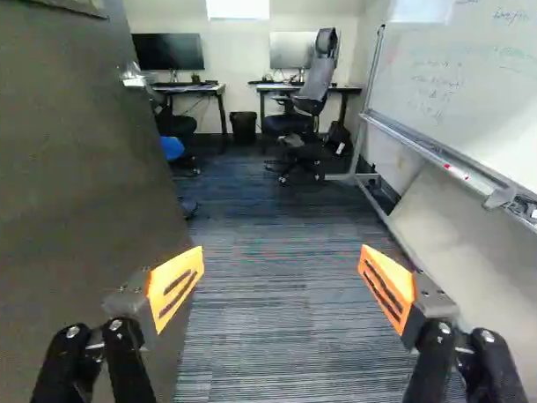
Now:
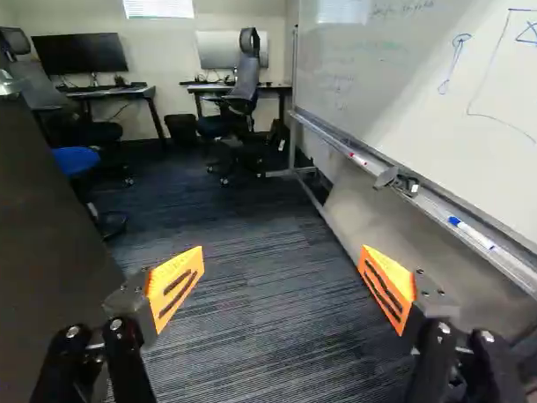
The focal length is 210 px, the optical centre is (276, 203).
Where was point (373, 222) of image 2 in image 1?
[453, 242]
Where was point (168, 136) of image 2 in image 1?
[230, 131]
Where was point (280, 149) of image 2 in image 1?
[338, 152]
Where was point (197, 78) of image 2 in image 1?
[265, 78]
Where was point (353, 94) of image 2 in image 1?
[455, 101]
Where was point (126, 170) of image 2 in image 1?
[194, 161]
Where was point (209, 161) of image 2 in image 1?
[268, 159]
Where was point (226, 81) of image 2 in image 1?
[291, 81]
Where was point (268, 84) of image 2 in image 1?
[334, 85]
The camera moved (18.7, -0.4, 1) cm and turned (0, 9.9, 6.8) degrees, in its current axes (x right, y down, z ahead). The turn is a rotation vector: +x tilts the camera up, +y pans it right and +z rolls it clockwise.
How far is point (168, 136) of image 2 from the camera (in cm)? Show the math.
In image 1: (230, 131)
Lens distortion: small
With the camera's turn undone = (230, 131) rotated by (0, -9.9, -6.8) degrees = (181, 135)
Disparity in x = 181 - 168 = 13 px
Pixels from centre = 181 - 276 = -95 px
Depth = (focal length * move right - pixels from centre * move ahead) / disparity = (210 * 18.7 - (-95) * 1) / 13 = (3927 - (-95)) / 13 = 4022 / 13 = 309.4 cm
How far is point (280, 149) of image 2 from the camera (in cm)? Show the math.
In image 1: (338, 152)
Lens distortion: small
With the camera's turn undone = (338, 152) rotated by (0, -9.9, -6.8) degrees = (294, 149)
Disparity in x = 294 - 280 = 14 px
Pixels from centre = 294 - 276 = 18 px
Depth = (focal length * move right - pixels from centre * move ahead) / disparity = (210 * 18.7 - 18 * 1) / 14 = (3927 - 18) / 14 = 3909 / 14 = 279.2 cm
